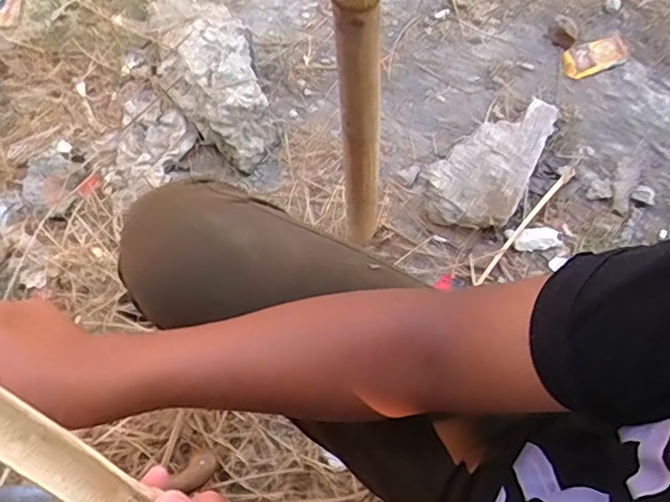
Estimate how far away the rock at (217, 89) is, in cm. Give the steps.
Edge pixels: (166, 33), (268, 153)
Real size ≈ 26.5 cm
Size in pixels = √((268 - 166)² + (153 - 33)²) = 157 px
Focal length ≈ 600 px
Distance from the camera = focal length · real size / size in pixels = 600 · 26.5 / 157 = 101.3 cm
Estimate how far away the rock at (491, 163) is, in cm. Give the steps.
Edge pixels: (534, 97), (474, 228)
Real size ≈ 22.8 cm
Size in pixels = √((534 - 474)² + (228 - 97)²) = 144 px
Distance from the camera = focal length · real size / size in pixels = 600 · 22.8 / 144 = 95.0 cm
